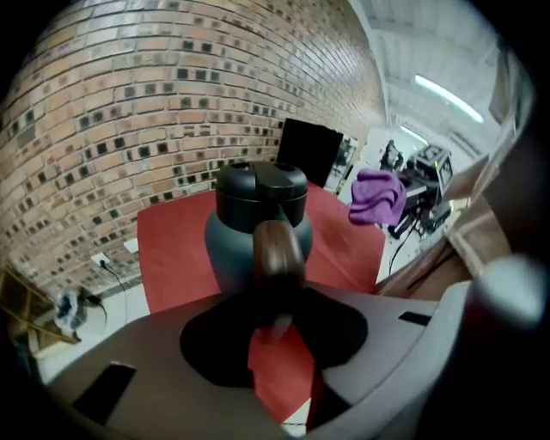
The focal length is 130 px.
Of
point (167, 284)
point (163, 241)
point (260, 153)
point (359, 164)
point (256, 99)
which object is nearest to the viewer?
point (167, 284)

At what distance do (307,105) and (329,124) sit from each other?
1.628ft

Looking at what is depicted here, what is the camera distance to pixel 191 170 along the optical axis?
57.4 centimetres

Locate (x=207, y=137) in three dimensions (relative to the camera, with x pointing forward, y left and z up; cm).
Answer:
(52.9, 30.3, 37.4)

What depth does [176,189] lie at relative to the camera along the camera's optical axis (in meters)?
0.57

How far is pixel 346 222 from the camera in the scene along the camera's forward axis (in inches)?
19.96

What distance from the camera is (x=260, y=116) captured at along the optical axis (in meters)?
0.64

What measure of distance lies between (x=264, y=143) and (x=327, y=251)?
2.438 feet

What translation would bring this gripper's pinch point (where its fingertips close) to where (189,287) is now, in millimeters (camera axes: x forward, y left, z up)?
(100, 168, -89)

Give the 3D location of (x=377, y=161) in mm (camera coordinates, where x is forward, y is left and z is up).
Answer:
(1248, -1294, 646)

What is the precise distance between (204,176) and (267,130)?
0.48 meters

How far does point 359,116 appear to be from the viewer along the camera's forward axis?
59.95 inches

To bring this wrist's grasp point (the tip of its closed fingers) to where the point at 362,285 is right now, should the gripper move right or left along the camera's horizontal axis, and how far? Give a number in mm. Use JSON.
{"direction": "right", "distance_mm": 243}

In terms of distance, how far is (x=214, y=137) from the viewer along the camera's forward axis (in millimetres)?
552

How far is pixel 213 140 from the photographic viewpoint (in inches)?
22.02

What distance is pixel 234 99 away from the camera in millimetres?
486

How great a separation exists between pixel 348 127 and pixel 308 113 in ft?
3.62

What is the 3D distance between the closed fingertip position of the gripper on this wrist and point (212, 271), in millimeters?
203

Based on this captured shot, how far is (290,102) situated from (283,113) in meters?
0.09

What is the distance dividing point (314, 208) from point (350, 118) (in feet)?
5.84

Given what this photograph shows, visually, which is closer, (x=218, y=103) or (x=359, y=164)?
(x=218, y=103)

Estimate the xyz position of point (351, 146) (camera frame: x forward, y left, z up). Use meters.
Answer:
(0.713, -0.523, 0.450)

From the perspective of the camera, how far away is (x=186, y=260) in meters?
0.25

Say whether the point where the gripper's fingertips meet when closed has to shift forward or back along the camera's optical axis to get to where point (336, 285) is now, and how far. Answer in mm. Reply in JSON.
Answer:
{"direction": "forward", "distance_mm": 170}

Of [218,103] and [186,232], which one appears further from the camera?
[218,103]

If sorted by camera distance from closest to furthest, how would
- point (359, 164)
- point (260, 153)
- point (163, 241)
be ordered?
1. point (163, 241)
2. point (260, 153)
3. point (359, 164)

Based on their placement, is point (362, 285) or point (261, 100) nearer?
point (362, 285)
